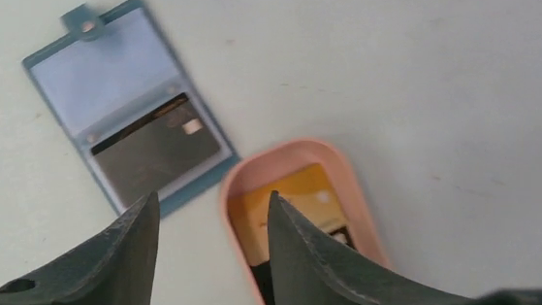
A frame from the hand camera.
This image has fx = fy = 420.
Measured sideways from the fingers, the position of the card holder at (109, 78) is 80 millimetres left.
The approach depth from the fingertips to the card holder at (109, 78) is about 165 millimetres.
